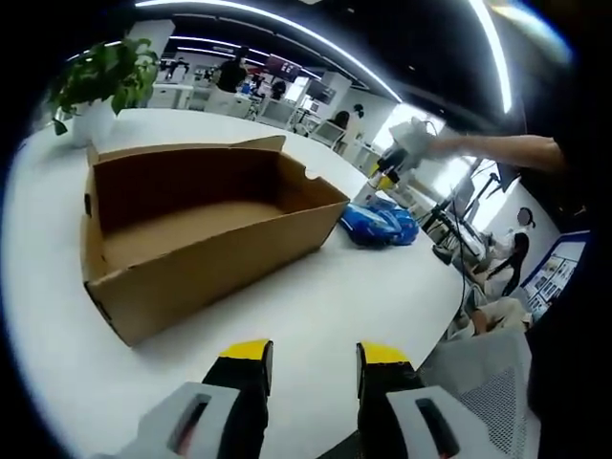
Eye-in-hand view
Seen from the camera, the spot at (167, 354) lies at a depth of 114 mm.
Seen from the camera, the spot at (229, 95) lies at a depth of 1882 mm.
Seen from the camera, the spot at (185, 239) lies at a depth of 200 mm.
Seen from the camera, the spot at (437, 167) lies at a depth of 3486 mm.
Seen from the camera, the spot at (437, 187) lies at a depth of 3549 mm.
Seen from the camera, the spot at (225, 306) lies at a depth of 175 mm.
